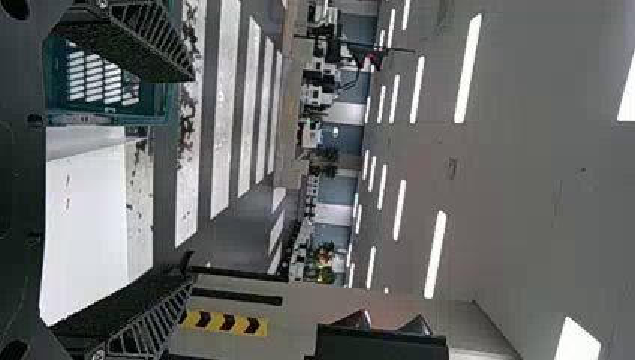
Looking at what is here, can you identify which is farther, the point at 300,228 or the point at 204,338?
the point at 300,228

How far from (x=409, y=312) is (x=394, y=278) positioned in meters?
3.604

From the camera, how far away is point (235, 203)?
13.464 feet

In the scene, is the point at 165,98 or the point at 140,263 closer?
the point at 165,98

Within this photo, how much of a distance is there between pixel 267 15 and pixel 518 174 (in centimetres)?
381.9

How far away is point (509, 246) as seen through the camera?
2.664m

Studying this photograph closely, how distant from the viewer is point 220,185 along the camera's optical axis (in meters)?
3.467

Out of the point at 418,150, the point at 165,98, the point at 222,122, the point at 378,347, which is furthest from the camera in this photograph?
the point at 418,150

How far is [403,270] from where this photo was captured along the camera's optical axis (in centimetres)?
572.0

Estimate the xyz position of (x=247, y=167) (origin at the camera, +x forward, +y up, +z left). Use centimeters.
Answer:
(446.6, 15.5, 95.8)

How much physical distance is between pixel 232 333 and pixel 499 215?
2452 millimetres

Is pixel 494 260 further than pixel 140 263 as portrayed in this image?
Yes

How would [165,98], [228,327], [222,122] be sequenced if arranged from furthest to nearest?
1. [222,122]
2. [228,327]
3. [165,98]

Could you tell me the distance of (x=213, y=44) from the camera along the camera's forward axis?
9.330 feet

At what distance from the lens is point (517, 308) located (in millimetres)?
2470

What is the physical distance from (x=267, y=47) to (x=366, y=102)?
740.8 cm

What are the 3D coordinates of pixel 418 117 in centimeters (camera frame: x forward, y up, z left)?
(598.8, 112.2, -186.2)

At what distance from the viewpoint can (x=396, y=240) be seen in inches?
259.57

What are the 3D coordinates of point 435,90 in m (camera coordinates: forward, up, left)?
(5.160, 1.399, -1.870)

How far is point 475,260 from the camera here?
3.200m

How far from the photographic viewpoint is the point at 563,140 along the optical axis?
2.184 meters

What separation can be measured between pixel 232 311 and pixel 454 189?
285.9 centimetres

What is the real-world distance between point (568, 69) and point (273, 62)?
13.770 feet
